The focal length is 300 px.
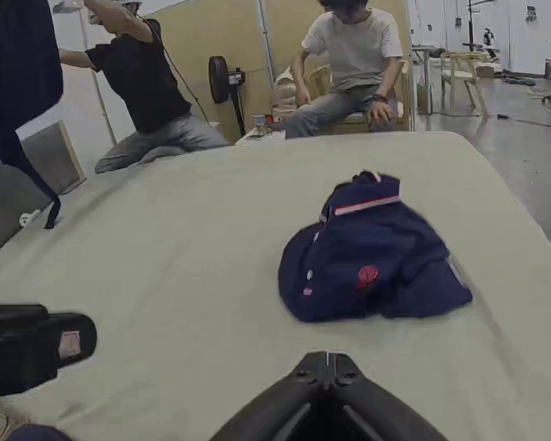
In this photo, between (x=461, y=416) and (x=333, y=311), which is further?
(x=333, y=311)

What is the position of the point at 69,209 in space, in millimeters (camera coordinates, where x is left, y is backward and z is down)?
(931, -1169, -53)

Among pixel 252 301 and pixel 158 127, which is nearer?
pixel 252 301

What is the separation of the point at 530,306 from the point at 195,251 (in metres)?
0.630

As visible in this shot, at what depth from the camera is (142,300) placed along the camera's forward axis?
1.761ft

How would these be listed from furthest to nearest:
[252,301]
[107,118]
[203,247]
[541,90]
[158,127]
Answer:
1. [541,90]
2. [107,118]
3. [158,127]
4. [203,247]
5. [252,301]

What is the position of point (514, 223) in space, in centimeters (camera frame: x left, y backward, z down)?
(-47.4, -47.1, 0.2)

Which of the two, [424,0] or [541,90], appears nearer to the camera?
[541,90]

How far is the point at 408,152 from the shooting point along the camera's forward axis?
34.25 inches

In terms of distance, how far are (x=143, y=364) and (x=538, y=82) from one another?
25.401 ft

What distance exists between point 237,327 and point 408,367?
0.251 metres

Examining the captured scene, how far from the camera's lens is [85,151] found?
168.3 cm

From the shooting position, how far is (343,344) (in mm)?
366

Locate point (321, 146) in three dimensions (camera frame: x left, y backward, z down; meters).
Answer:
(-0.161, -1.050, -0.266)

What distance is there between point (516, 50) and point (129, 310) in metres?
8.325

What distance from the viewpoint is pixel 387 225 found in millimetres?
412

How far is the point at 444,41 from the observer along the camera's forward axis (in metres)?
5.721

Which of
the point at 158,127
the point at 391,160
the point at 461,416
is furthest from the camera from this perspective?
the point at 158,127

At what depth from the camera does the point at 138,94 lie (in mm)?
1386

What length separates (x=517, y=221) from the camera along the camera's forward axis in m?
0.474

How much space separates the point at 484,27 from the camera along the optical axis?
202.65 inches

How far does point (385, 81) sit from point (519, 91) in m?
4.705

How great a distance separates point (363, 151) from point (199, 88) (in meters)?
1.679
